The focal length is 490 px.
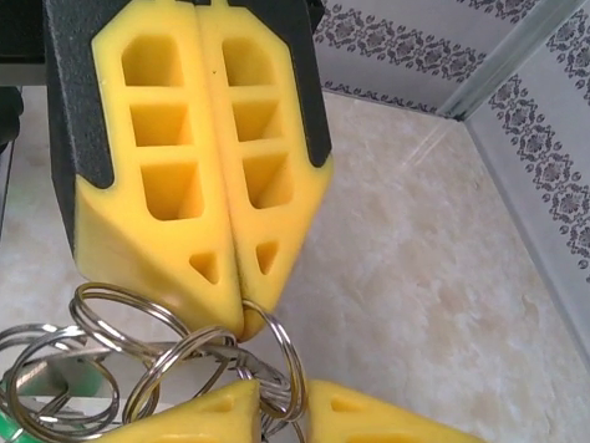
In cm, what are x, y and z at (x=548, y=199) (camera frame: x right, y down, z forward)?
(40.2, -3.5, 78.5)

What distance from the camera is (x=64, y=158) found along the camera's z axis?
0.09 meters

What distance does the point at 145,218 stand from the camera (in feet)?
0.27

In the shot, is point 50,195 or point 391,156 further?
point 391,156

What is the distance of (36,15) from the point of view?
10.9 cm

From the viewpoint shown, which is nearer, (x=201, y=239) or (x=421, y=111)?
(x=201, y=239)

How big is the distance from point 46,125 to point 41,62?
0.43 metres

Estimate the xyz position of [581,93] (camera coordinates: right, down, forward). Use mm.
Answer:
(436, -194, 748)

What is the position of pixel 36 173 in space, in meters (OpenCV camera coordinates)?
(-0.252, -0.047, 0.468)

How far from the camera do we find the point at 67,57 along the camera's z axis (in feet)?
0.26

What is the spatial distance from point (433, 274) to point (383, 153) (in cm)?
20.2

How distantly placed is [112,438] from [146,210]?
0.117 ft

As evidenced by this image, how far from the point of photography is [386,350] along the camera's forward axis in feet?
1.76

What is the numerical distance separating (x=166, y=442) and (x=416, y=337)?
0.53m

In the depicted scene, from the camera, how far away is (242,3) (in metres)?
0.10

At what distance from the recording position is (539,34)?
0.80 m

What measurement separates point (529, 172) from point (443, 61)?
0.24 m

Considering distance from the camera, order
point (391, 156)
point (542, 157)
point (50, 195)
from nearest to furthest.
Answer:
point (50, 195), point (391, 156), point (542, 157)

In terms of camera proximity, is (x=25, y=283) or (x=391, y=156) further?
(x=391, y=156)

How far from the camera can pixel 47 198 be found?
45.8cm

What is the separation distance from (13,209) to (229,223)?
424 mm

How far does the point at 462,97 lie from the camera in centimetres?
92.1

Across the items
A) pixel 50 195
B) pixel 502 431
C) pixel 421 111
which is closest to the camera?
pixel 50 195
